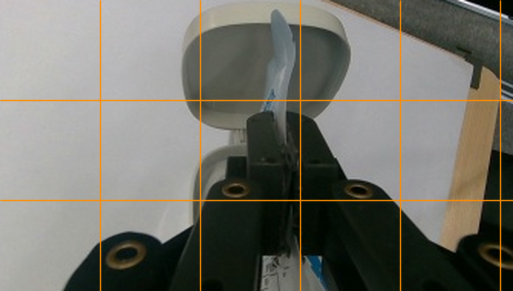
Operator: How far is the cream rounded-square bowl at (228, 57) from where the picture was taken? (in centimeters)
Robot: 14.5 cm.
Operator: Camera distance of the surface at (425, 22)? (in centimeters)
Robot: 133.1 cm.
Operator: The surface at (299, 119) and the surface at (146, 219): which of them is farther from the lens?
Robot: The surface at (146, 219).
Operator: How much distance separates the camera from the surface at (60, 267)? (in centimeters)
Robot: 24.0 cm.
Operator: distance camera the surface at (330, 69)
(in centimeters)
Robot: 15.7 cm.
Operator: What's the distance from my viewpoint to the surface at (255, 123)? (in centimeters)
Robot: 11.5 cm.
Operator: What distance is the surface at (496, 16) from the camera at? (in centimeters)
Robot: 133.1 cm.
